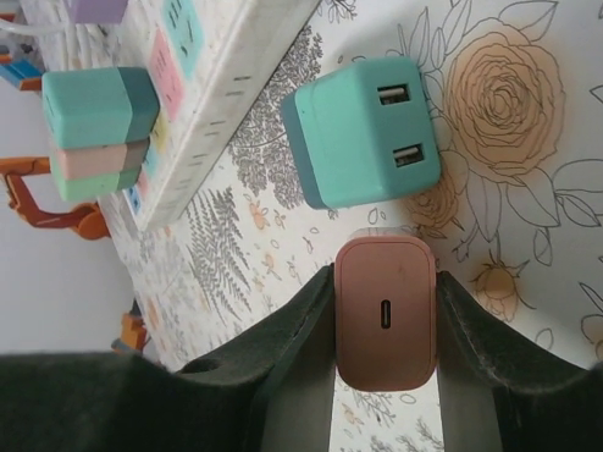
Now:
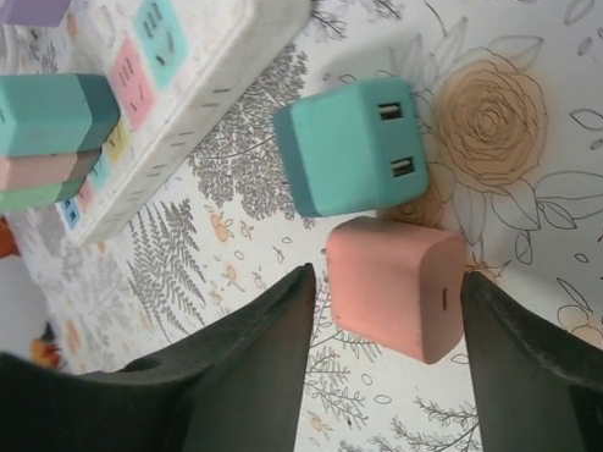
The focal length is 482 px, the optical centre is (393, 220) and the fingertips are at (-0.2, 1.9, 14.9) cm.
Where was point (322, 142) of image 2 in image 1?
[324, 130]
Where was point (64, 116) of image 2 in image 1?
[106, 109]
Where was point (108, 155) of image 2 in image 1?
[154, 145]
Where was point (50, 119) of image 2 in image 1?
[93, 112]
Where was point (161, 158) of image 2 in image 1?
[198, 147]
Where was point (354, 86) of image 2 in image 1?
[353, 68]
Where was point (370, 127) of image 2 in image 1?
[368, 113]
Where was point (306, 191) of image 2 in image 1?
[314, 182]
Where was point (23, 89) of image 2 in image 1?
[68, 84]
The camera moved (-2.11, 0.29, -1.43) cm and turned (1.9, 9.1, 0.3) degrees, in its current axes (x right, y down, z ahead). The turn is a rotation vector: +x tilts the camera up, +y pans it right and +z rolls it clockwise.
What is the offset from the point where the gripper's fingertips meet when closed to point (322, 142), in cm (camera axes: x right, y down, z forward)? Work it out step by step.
Match in image 1: (324, 130)
Lens distortion: small
Corrected for the turn = (324, 130) rotated by (-1.9, -9.1, -0.3) degrees = (244, 144)
Shift in x = 244 - 322 = -78 px
Pixels from centre = 244 - 393 = -149 px
Depth = (focal length · move right - pixels from centre · move ahead) / shift = (482 · (-2.11) - (-149) · (-1.43)) / (-78) = (-1017.02 - 213.07) / (-78) = -1230.09 / (-78) = 15.8 cm
Right of the camera = (x - centre x) · depth / focal length = (322 - 393) · 15.8 / 482 = -2.3 cm
Down from the camera = (y - centre y) · depth / focal length = (142 - 220) · 15.8 / 482 = -2.6 cm
From the fingertips = (right, down, depth) - fingertips = (-2.3, -2.6, 15.8) - (-0.2, 1.9, 14.9) = (-2.1, -4.5, 0.9) cm
Between the fingers? no
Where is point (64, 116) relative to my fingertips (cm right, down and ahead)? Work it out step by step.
Match in image 1: (106, 109)
Lens distortion: small
Corrected for the turn = (106, 109) rotated by (-1.9, -9.1, -0.3) degrees = (-7, 115)
Shift in x = -7 - 64 = -71 px
Pixels from centre = -7 - 393 = -400 px
Depth = (focal length · move right - pixels from centre · move ahead) / shift = (482 · (-2.11) - (-400) · (-1.43)) / (-71) = (-1017.02 - 572) / (-71) = -1589.02 / (-71) = 22.4 cm
Right of the camera ≈ -15.5 cm
Down from the camera ≈ -4.9 cm
From the fingertips = (right, down, depth) - fingertips = (-15.5, -4.9, 22.4) - (-0.2, 1.9, 14.9) = (-15.3, -6.8, 7.5) cm
Between the fingers? no
